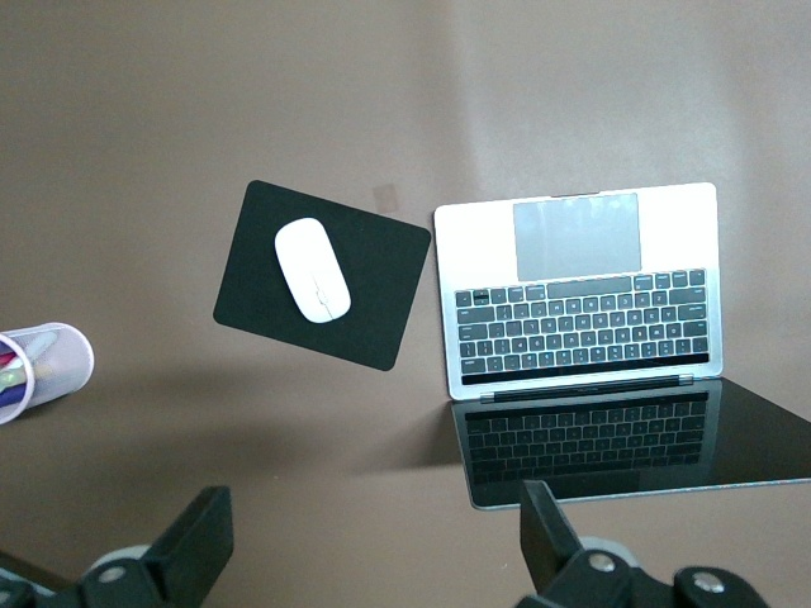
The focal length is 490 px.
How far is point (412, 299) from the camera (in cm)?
53.6
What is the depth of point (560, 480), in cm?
36.6
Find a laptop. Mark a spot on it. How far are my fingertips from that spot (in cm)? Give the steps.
Where the fingertips would meet: at (378, 495), depth ~ 16.4 cm
Laptop: at (581, 291), depth ~ 52.8 cm
Ahead = object depth - fingertip depth = 52.8 - 16.4 = 36.4 cm
Right of the fingertips ~ 19.5 cm
Down from the fingertips ~ -8.1 cm
Total distance = sqrt(ahead**2 + right**2 + down**2) = sqrt(36.4**2 + 19.5**2 + (-8.1)**2) = 42.1 cm
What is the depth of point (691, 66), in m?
0.515
